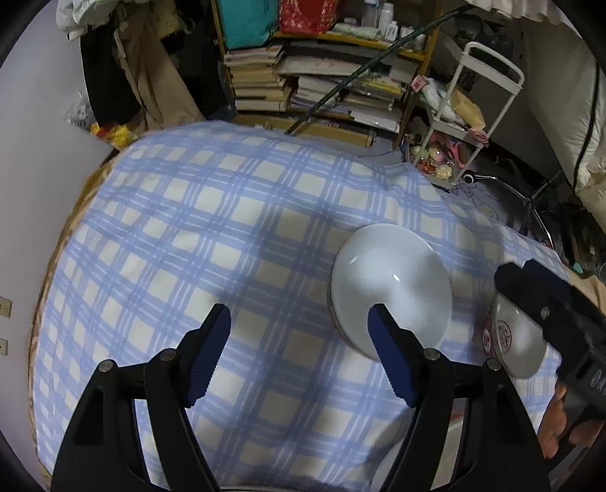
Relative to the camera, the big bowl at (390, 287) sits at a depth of 199 mm.
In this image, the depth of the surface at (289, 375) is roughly 173 mm.
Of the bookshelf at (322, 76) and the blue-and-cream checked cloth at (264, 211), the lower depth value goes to the blue-and-cream checked cloth.
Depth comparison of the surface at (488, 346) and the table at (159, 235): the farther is the table at (159, 235).
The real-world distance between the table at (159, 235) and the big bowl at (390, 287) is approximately 247 mm.
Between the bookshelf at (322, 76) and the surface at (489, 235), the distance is 721 mm.
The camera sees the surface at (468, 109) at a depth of 432 mm.
